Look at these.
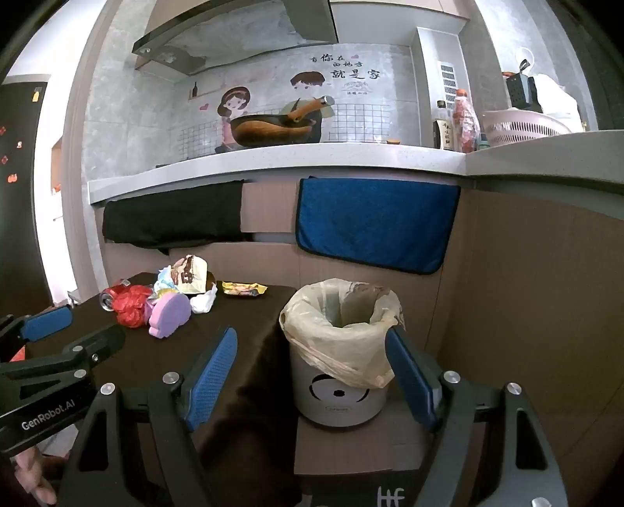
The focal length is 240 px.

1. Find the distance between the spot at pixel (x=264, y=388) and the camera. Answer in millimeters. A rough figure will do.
354
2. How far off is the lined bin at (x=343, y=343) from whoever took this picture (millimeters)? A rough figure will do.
372
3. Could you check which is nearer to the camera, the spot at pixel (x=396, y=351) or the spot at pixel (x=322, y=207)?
spot at pixel (x=396, y=351)
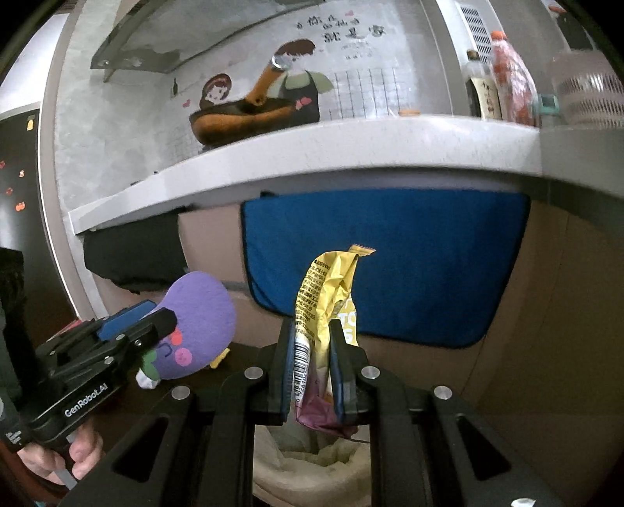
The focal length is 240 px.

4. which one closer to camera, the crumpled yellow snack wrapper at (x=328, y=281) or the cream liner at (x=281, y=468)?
crumpled yellow snack wrapper
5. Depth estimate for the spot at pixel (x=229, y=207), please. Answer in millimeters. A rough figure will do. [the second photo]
331
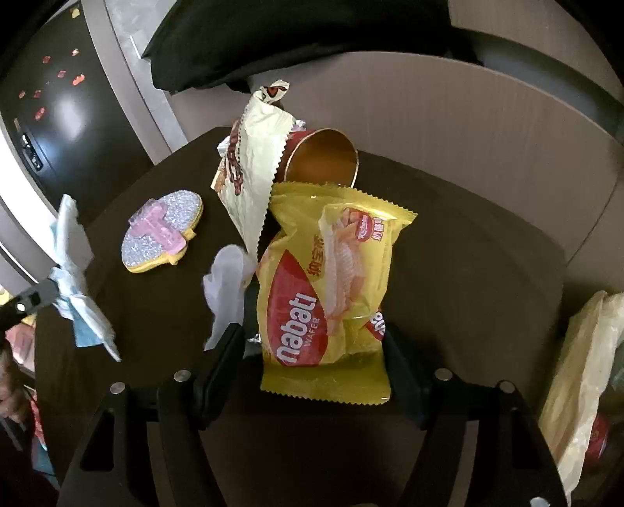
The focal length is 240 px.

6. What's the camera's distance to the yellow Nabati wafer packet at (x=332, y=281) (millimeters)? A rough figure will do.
104
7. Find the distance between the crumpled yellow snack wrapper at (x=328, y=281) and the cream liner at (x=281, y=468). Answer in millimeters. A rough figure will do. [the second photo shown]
233
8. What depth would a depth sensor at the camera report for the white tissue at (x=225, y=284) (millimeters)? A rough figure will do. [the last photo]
120
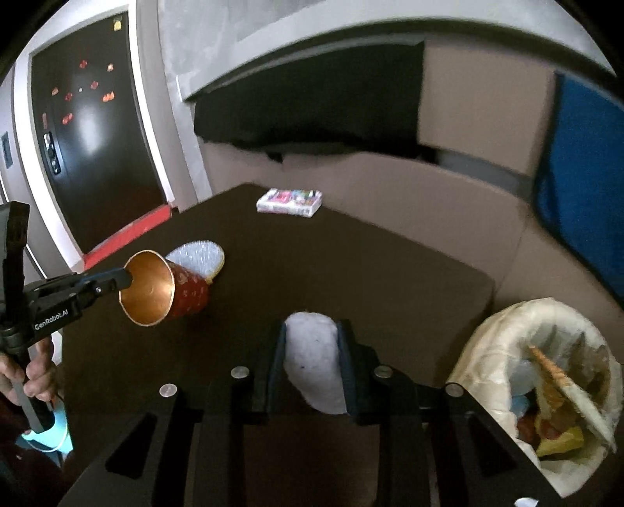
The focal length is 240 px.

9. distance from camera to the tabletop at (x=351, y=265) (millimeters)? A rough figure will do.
295
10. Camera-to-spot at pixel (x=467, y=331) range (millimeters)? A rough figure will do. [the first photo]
449
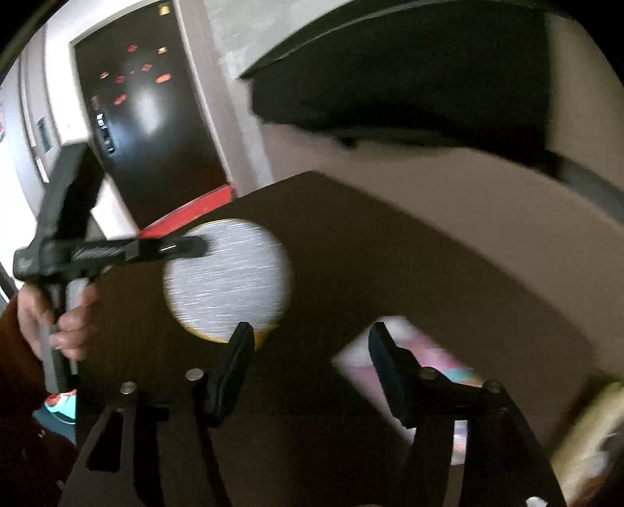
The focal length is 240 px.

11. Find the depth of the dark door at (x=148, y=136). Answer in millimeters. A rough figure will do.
1491
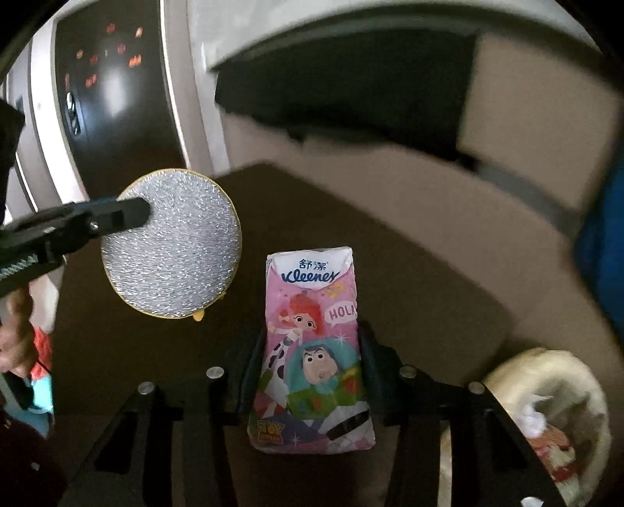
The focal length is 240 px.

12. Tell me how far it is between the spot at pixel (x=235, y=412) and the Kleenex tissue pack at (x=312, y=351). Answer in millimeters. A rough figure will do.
46
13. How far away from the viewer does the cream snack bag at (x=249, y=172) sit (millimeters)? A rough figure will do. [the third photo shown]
122
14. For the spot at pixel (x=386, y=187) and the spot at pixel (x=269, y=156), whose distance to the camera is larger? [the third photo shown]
spot at pixel (x=386, y=187)
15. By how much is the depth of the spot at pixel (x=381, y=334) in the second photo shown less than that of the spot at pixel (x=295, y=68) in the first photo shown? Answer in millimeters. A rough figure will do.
567
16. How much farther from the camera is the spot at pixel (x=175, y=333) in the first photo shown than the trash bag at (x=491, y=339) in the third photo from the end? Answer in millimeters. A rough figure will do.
228
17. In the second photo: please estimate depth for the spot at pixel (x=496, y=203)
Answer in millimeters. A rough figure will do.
201
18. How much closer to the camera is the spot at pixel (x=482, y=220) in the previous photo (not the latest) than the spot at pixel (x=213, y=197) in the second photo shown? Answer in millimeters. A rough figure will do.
138
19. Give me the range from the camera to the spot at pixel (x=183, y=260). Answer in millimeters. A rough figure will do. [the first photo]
568
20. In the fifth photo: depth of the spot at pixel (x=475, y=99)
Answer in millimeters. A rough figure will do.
132
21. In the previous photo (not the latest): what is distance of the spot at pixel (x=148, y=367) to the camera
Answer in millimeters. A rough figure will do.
195
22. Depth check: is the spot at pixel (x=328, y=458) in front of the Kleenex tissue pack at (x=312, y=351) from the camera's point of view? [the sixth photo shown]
No
